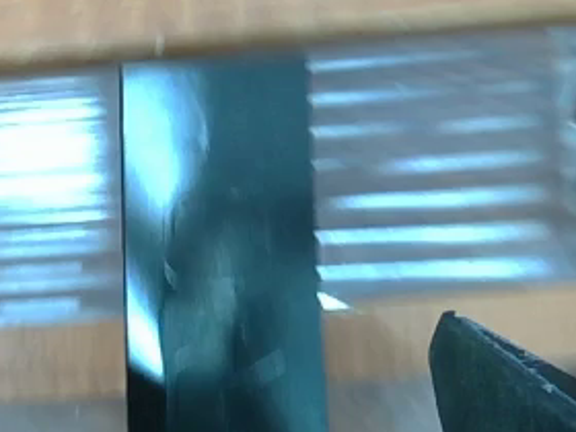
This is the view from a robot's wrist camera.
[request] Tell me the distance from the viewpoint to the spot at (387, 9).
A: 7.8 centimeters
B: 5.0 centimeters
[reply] A
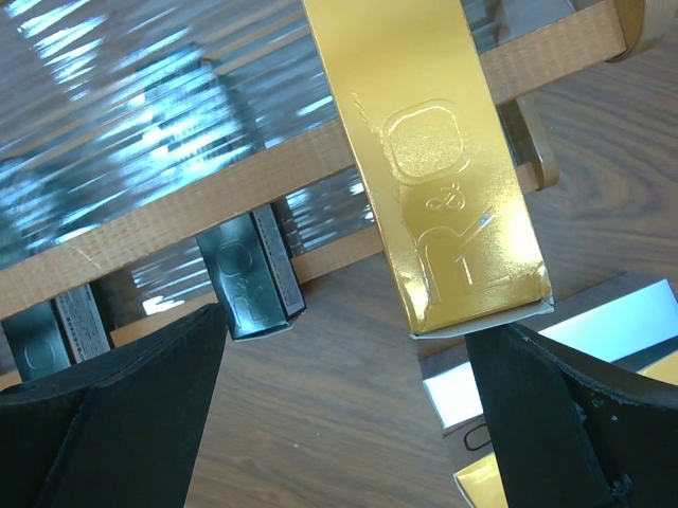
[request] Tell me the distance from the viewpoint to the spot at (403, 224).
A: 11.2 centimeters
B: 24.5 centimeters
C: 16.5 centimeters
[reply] A
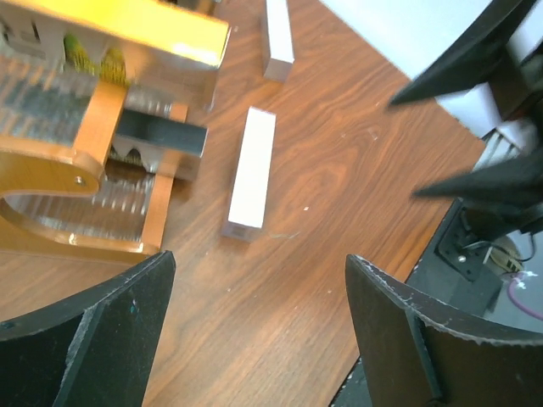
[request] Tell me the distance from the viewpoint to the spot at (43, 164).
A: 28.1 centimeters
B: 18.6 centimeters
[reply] B
